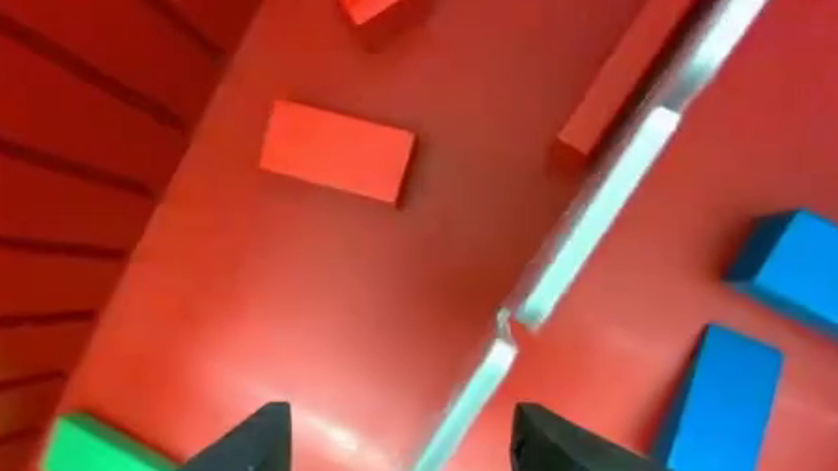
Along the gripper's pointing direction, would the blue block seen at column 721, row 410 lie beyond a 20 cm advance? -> no
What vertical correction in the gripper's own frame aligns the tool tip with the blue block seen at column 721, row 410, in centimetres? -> down by 5.3 cm
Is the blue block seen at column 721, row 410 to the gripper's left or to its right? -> right
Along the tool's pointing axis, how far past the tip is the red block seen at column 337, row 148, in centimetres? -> 16.3 cm
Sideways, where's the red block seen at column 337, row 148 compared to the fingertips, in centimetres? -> left by 1.8 cm
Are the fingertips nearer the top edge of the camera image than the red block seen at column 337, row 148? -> no
